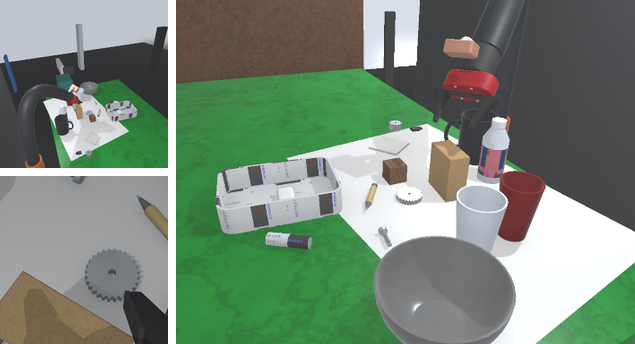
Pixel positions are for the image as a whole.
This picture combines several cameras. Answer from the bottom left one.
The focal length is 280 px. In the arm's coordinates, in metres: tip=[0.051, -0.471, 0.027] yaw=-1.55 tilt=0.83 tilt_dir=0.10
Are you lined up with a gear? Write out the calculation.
Gear: at (107, 282)
Spot straight below the gripper: (55, 324)
Offset right in the picture ≈ 0.038 m
Offset up in the picture ≈ 0.059 m
Picture right, in the arm's axes = (cos(yaw), sin(yaw)) = (cos(-1.55), sin(-1.55)) = (0.021, -1.000)
Picture up, in the arm's axes = (-sin(yaw), cos(yaw)) = (1.000, 0.021)
Move = offset right × picture right + offset up × picture up = 0.038 × (0.021, -1.000) + 0.059 × (1.000, 0.021) = (0.060, -0.037) m
New position = tip + move = (0.051, -0.471) + (0.060, -0.037) = (0.111, -0.508) m
Distance to move = √(0.060² + (-0.037)²) = 0.070 m
Lined up (within 0.02 m)? 0.070 ≥ 0.02, so no
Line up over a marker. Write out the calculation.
Marker: at (167, 230)
Spot straight below the gripper: (55, 324)
Offset right in the picture ≈ 0.099 m
Offset up in the picture ≈ 0.113 m
Picture right, in the arm's axes = (cos(yaw), sin(yaw)) = (cos(-1.55), sin(-1.55)) = (0.021, -1.000)
Picture up, in the arm's axes = (-sin(yaw), cos(yaw)) = (1.000, 0.021)
Move = offset right × picture right + offset up × picture up = 0.099 × (0.021, -1.000) + 0.113 × (1.000, 0.021) = (0.115, -0.097) m
New position = tip + move = (0.051, -0.471) + (0.115, -0.097) = (0.166, -0.568) m
Distance to move = √(0.115² + (-0.097)²) = 0.150 m
Lined up to begin with (within 0.02 m)? 0.150 ≥ 0.02, so no
